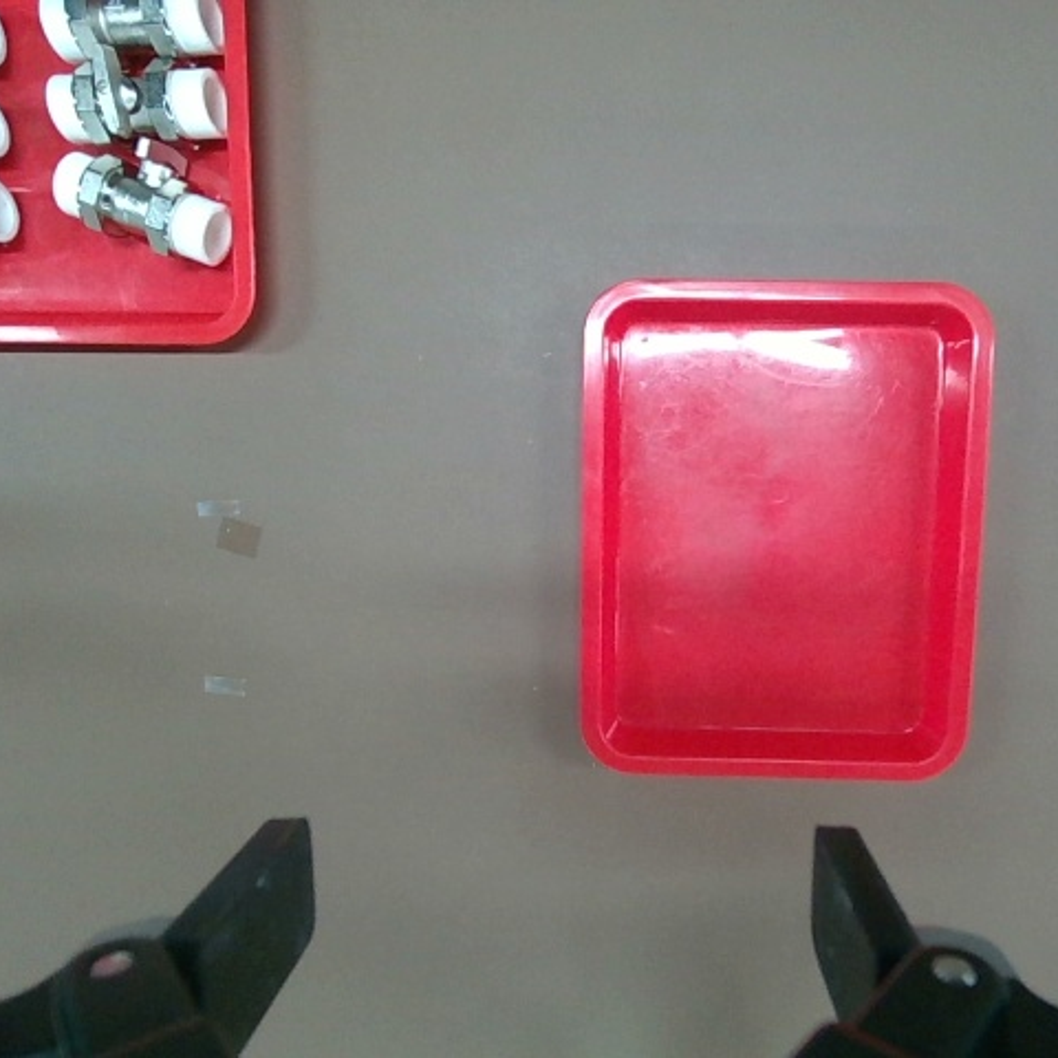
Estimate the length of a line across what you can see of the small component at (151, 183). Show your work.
True size ≈ 5.9 cm
Edge pixels: (135, 230), (165, 147)
Size in pixels = √((165 - 135)² + (230 - 147)²) = 88 px
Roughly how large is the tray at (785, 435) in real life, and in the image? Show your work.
True size ≈ 32.7 cm
Edge pixels: (780, 774), (790, 283)
Size in pixels = √((790 - 780)² + (774 - 283)²) = 491 px
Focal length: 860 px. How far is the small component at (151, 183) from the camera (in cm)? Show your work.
Depth = focal length × true size / size in pixels = 860 × 5.9 / 88 = 57.7 cm
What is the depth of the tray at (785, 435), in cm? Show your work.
Depth = focal length × true size / size in pixels = 860 × 32.7 / 491 = 57.3 cm
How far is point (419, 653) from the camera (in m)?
0.615
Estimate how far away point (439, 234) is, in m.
0.576
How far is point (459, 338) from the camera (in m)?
0.585
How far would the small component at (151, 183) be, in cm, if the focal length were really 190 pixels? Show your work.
Depth = focal length × true size / size in pixels = 190 × 5.9 / 88 = 12.7 cm
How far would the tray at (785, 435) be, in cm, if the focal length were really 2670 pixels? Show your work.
Depth = focal length × true size / size in pixels = 2670 × 32.7 / 491 = 177.8 cm
